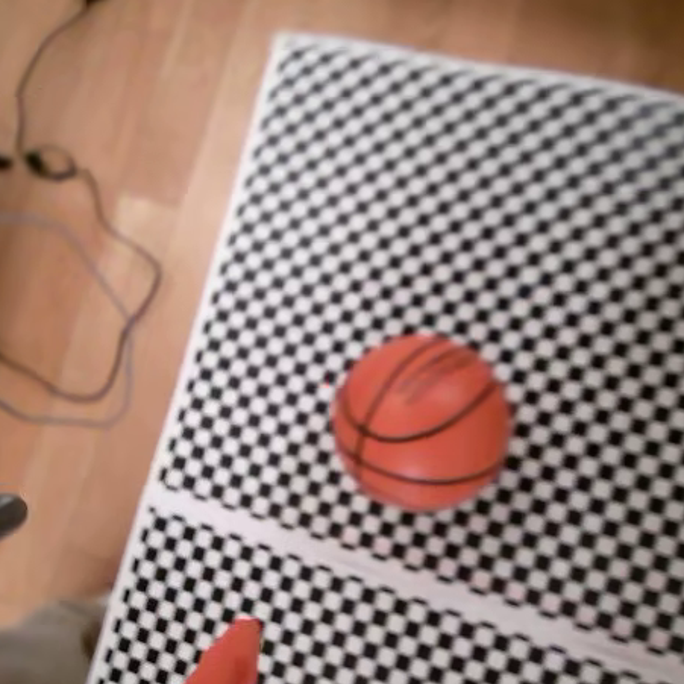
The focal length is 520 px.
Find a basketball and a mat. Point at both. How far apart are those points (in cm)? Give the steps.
Basketball: at (422, 422), depth ≈ 15.6 cm
Mat: at (633, 229), depth ≈ 20.9 cm
Gap across the image ≈ 11.7 cm
Depth gap = 20.9 - 15.6 = 5.3 cm
Straight-line distance = √(gap across the image² + depth gap²) = √(11.7² + 5.3²) = 12.8 cm
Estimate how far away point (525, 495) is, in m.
0.21
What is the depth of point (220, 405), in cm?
22.8
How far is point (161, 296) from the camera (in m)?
0.77
